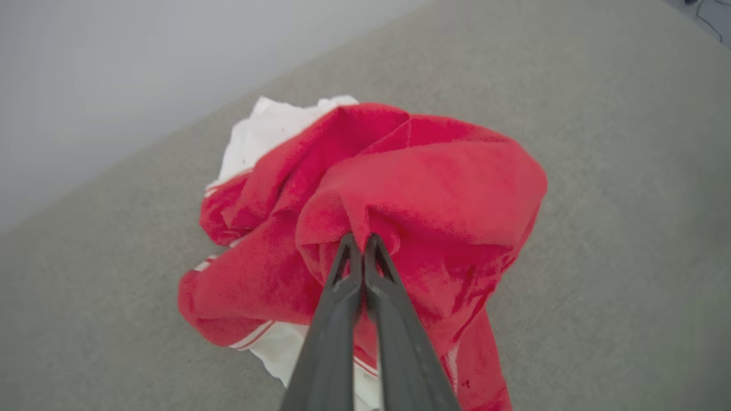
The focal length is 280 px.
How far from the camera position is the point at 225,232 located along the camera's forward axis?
22.6 cm

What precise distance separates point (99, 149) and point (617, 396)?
2.036 ft

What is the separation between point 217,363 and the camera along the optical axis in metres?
0.201

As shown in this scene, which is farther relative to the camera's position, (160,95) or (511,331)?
(160,95)

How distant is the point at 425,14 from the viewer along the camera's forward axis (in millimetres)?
357

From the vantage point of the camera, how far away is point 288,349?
202 millimetres

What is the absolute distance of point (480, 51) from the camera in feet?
1.050

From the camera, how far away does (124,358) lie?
0.205 metres

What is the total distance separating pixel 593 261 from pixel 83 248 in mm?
444

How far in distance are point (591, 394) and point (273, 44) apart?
53.0cm

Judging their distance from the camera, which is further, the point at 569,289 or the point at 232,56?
the point at 232,56

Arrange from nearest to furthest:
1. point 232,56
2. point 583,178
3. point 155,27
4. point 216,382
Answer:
point 216,382 < point 583,178 < point 155,27 < point 232,56

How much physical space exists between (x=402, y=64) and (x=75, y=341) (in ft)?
1.298

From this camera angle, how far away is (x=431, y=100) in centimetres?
28.7

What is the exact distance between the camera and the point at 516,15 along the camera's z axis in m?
0.352

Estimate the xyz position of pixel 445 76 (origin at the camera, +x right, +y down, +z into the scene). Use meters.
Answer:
(0.088, -0.132, 0.302)

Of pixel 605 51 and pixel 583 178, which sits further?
pixel 605 51

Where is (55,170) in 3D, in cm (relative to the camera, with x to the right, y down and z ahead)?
(-41.2, -3.7, 35.6)

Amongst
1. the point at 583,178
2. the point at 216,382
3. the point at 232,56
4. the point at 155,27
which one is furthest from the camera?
the point at 232,56

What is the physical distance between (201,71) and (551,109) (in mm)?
434

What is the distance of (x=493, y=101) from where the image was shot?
0.284 m

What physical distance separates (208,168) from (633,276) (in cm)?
38.8

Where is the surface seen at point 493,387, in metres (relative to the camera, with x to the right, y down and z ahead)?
(0.089, 0.129, 0.188)
